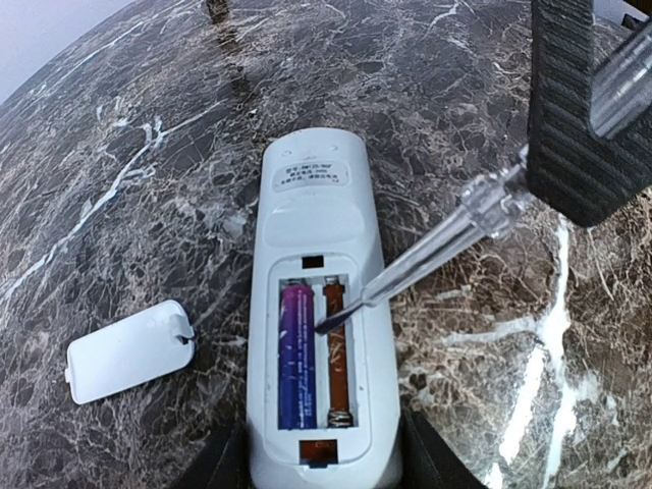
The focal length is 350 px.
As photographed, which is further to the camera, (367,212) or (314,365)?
(367,212)

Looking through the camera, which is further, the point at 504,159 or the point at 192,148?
the point at 192,148

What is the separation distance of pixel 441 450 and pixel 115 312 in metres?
0.131

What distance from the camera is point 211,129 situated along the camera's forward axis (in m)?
0.182

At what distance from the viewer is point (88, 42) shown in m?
0.339

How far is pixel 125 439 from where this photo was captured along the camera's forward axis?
101mm

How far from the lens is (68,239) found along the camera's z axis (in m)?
0.154

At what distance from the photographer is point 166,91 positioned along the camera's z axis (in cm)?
21.6

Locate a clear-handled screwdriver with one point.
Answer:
[438, 245]

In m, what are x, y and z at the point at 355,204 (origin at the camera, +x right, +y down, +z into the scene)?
(0.013, -0.014, 0.117)

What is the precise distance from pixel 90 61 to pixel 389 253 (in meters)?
0.382

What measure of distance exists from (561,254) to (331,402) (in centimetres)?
10.8

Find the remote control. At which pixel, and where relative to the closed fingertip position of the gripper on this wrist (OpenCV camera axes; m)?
[313, 203], offset (-0.004, -0.068, 0.025)

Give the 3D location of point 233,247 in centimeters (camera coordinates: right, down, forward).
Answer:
(-3.4, 0.0, 13.9)

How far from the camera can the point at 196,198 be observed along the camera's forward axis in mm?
156

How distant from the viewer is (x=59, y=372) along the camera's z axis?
0.116 m

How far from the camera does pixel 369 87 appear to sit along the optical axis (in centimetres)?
18.6

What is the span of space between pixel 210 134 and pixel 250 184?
5.0 centimetres

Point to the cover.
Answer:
(129, 349)

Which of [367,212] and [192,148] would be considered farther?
[192,148]
